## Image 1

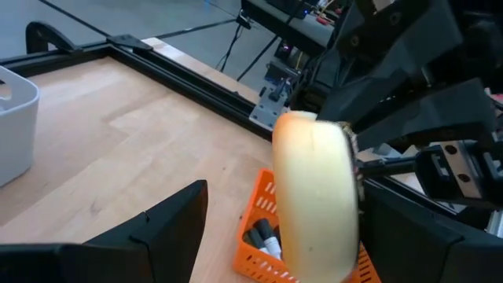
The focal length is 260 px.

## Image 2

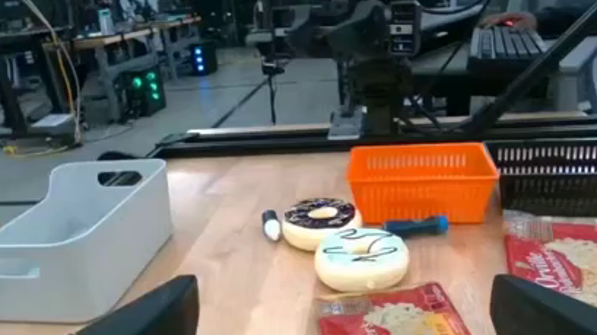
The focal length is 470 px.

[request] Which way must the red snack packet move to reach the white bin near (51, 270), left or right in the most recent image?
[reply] left
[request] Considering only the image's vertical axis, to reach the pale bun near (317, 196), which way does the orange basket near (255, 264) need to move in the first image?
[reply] up
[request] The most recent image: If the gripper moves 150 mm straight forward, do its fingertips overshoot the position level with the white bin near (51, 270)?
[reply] no
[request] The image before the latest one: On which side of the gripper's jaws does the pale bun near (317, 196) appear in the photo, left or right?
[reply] right
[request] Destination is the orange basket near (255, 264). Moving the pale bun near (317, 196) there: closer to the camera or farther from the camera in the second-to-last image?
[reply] farther
